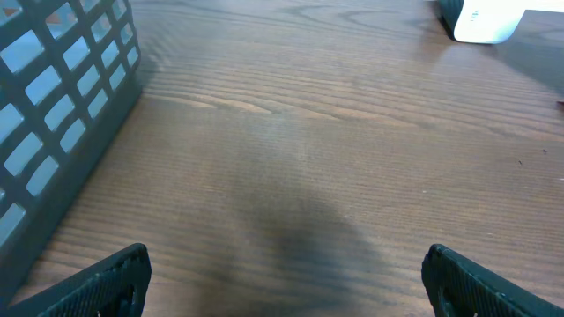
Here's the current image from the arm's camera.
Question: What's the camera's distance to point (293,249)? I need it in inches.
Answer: ~8.5 inches

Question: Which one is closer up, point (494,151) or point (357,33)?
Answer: point (494,151)

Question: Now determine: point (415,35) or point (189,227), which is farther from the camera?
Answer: point (415,35)

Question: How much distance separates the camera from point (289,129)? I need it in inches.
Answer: ~11.5 inches

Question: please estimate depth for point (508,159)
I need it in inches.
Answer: ~11.2 inches

